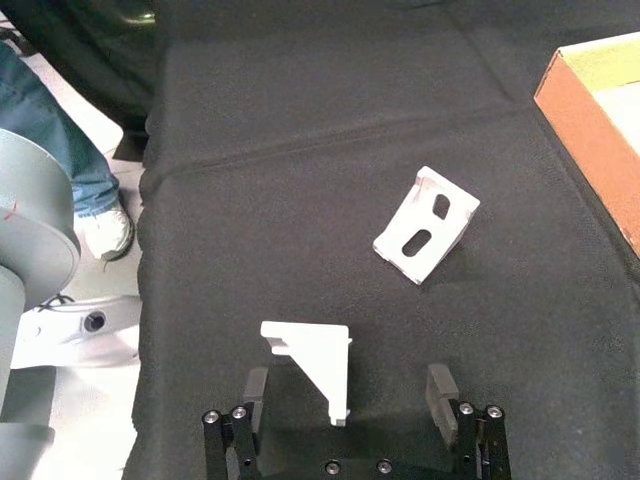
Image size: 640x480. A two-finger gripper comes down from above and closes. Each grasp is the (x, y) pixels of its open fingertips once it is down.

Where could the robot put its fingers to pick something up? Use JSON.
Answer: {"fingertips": [[284, 392], [370, 342]]}

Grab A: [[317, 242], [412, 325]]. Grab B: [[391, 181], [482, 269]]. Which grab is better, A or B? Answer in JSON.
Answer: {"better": "B", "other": "misses"}

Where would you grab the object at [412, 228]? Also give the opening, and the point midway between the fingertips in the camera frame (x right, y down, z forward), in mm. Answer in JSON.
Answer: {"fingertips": [[385, 201], [467, 261]], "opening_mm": 58, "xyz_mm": [60, -6, 224]}

